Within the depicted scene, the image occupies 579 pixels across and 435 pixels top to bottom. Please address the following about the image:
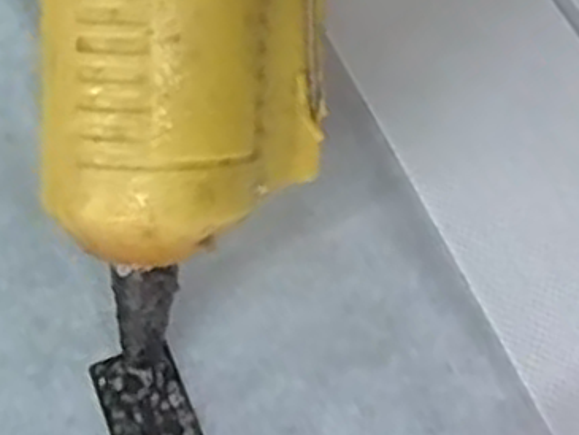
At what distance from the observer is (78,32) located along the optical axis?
179mm

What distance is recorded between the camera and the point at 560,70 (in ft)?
0.81

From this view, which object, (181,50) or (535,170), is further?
(535,170)

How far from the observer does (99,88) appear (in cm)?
18.0

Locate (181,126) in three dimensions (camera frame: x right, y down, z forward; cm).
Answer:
(-1.8, -1.5, 18.1)

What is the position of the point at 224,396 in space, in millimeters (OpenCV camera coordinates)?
(-13, 34, 209)

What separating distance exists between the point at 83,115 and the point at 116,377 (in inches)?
2.19

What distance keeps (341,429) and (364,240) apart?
0.133ft

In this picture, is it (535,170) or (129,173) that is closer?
(129,173)

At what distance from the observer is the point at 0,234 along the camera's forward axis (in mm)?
229

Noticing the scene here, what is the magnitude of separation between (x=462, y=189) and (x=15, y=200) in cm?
9.5

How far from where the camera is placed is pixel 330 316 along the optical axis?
0.713ft

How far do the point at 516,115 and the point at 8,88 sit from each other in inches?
4.50

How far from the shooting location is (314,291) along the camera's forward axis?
22.0 centimetres

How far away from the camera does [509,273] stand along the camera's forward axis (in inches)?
8.72

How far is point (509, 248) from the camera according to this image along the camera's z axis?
0.736ft

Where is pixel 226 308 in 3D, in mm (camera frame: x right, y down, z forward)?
(-13, 18, 219)

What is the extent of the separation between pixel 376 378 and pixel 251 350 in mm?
25

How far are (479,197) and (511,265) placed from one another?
1.7cm

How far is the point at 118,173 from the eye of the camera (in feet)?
0.59
